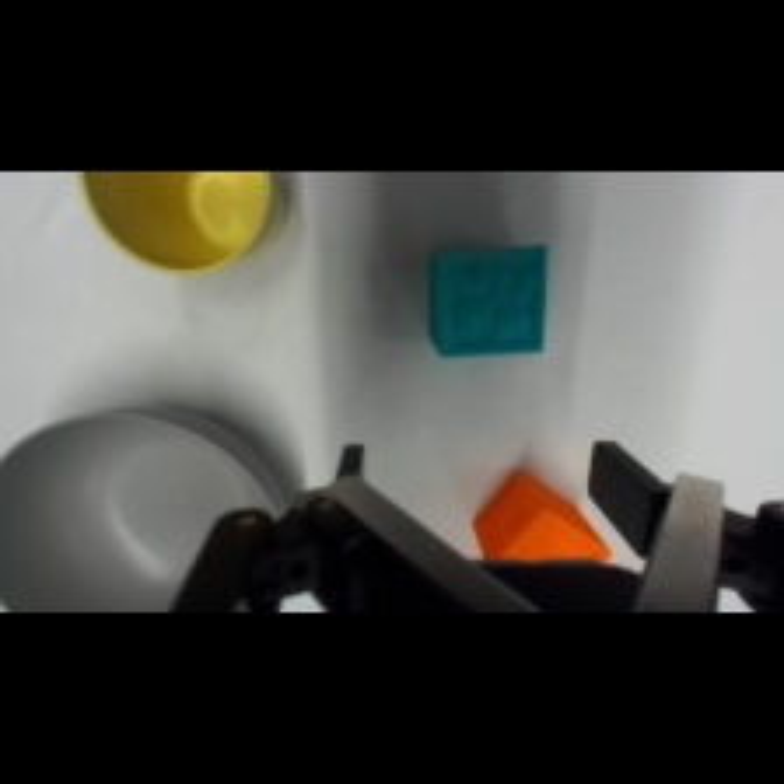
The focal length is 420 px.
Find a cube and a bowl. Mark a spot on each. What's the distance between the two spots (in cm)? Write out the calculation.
Cube: pixel (488, 302), depth ≈ 21.9 cm
Bowl: pixel (124, 509), depth ≈ 29.5 cm
Difference in the image plane ≈ 26.9 cm
Depth difference = 29.5 - 21.9 = 7.6 cm
Straight-line distance = √(difference in the image plane² + depth difference²) = √(26.9² + 7.6²) = 28.0 cm
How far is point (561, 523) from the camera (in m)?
0.26
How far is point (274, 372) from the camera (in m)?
0.28
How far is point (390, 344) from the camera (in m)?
0.27
